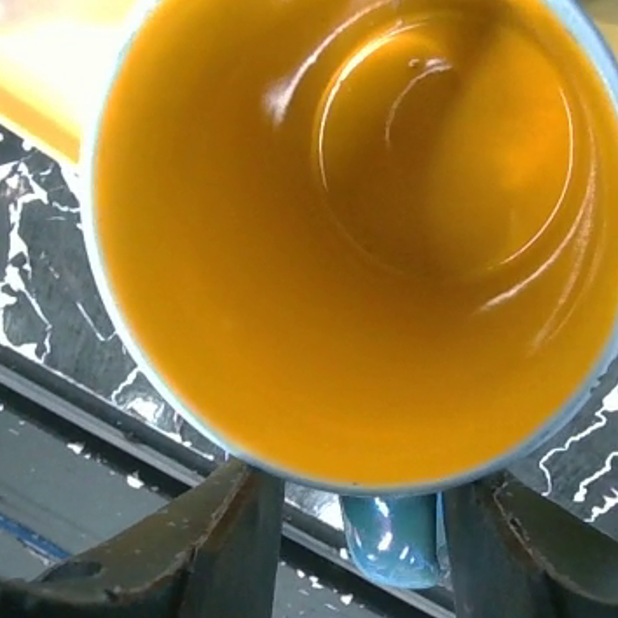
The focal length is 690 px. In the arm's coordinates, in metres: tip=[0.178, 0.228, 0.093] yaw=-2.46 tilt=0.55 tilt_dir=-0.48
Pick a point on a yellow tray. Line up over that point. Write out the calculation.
Yellow tray: pixel (35, 75)
Where the gripper would land: (425, 321)
Error right in the image ≈ -0.127 m
Error up in the image ≈ 0.078 m
Image right, in the arm's axes = (cos(yaw), sin(yaw)) = (cos(-2.46), sin(-2.46)) = (-0.777, -0.630)
Image up, in the arm's axes = (-sin(yaw), cos(yaw)) = (0.630, -0.777)
Move = error right × image right + error up × image up = -0.127 × (-0.777, -0.630) + 0.078 × (0.630, -0.777) = (0.148, 0.019) m
Target = tip + move = (0.178, 0.228) + (0.148, 0.019) = (0.326, 0.247) m
Length of the move = √(0.148² + 0.019²) = 0.149 m
Lined up to begin with (within 0.02 m)? 0.149 ≥ 0.02, so no
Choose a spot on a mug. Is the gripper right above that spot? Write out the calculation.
Mug: pixel (369, 227)
Where the gripper would land: (425, 321)
Error right in the image ≈ -0.006 m
Error up in the image ≈ 0.041 m
Image right, in the arm's axes = (cos(yaw), sin(yaw)) = (cos(-2.46), sin(-2.46)) = (-0.777, -0.630)
Image up, in the arm's axes = (-sin(yaw), cos(yaw)) = (0.630, -0.777)
Move = error right × image right + error up × image up = -0.006 × (-0.777, -0.630) + 0.041 × (0.630, -0.777) = (0.030, -0.028) m
Target = tip + move = (0.178, 0.228) + (0.030, -0.028) = (0.208, 0.200) m
Length of the move = √(0.030² + (-0.028)²) = 0.041 m
Lined up (within 0.02 m)? 0.041 ≥ 0.02, so no
